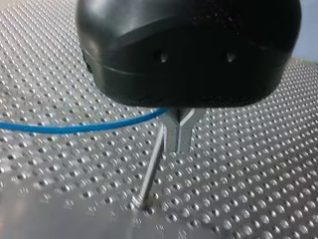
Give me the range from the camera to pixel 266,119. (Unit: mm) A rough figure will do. ~471 mm
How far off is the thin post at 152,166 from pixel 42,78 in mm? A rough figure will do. ~246 mm
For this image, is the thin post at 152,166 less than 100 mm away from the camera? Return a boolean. False
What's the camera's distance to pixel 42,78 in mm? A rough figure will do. ~416 mm
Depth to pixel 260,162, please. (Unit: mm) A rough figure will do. ~374 mm
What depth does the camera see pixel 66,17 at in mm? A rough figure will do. ~650 mm
